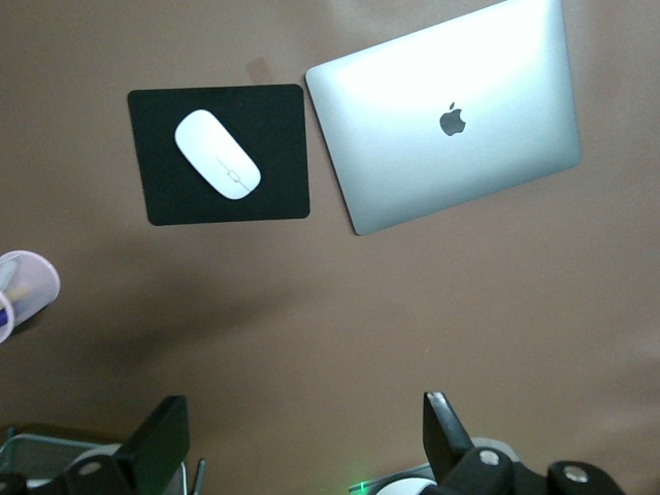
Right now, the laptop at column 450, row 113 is 418 mm from the gripper tips.
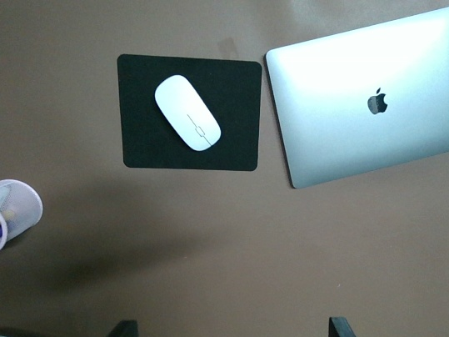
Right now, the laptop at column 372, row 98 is 435 mm from the gripper tips.
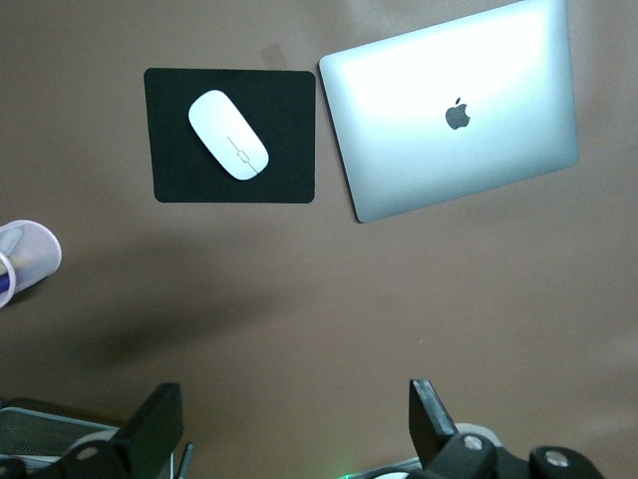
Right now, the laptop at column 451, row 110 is 425 mm from the gripper tips.
